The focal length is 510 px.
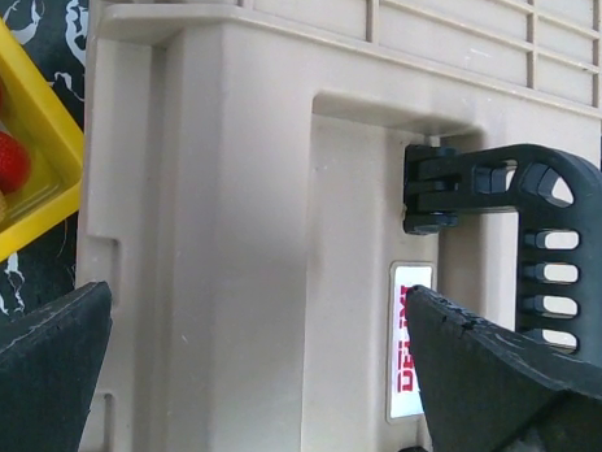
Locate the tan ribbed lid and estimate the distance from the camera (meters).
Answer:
[273, 173], 0.150 meters

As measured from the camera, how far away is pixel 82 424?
124 millimetres

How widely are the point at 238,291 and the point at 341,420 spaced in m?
0.074

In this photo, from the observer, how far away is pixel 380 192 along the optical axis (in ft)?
0.649

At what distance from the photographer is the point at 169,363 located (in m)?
0.143

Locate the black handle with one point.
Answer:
(526, 218)

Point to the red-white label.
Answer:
(405, 363)

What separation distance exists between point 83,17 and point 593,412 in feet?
1.172

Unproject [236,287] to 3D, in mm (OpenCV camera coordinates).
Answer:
(-18, 18, 143)

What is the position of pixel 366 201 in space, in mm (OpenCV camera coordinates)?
(24, -9, 194)

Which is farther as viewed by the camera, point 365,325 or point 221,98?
point 365,325

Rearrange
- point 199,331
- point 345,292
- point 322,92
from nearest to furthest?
point 199,331
point 322,92
point 345,292

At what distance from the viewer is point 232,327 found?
14.2cm

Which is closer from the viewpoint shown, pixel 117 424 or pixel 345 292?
pixel 117 424

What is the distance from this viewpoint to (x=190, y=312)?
5.57 inches

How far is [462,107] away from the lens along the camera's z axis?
0.194 meters

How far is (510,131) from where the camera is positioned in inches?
8.22

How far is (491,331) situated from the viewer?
0.106m

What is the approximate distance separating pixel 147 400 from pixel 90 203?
6.4 centimetres

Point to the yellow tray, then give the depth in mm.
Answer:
(39, 121), 267 mm

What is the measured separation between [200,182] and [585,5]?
0.671ft
